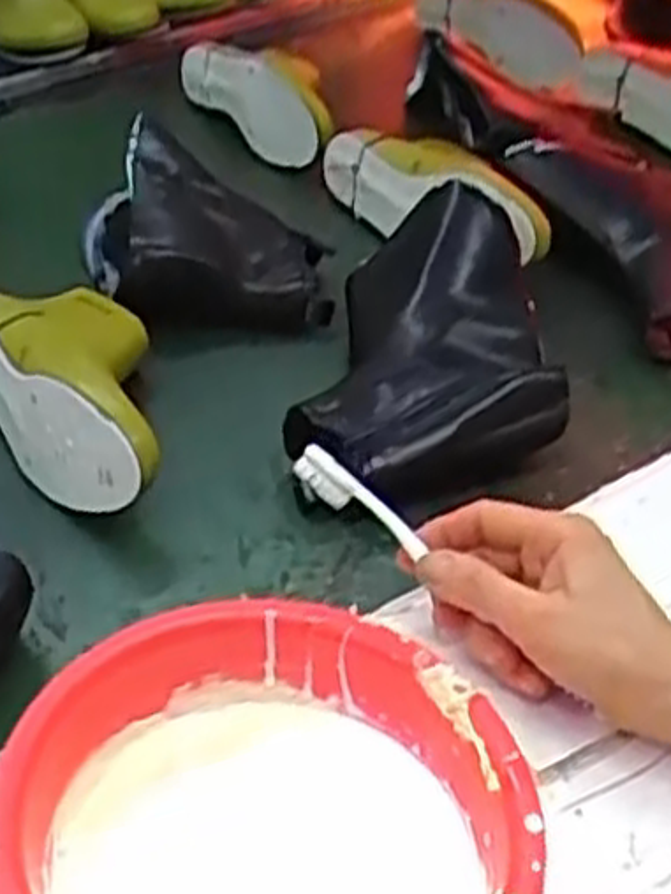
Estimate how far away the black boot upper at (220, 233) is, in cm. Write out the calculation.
Edges: (125, 153), (334, 311)
Physical size ≈ 19.2 cm
Size in the image = √((334 - 125)² + (311 - 153)²) = 262 px
Focal length ≈ 1250 px
Distance from the camera = focal length · physical size / size in the image = 1250 · 19.2 / 262 = 91.6 cm
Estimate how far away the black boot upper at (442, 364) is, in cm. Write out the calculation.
Edges: (505, 213), (374, 493)
Physical size ≈ 18.9 cm
Size in the image = √((505 - 374)² + (493 - 213)²) = 309 px
Distance from the camera = focal length · physical size / size in the image = 1250 · 18.9 / 309 = 76.5 cm
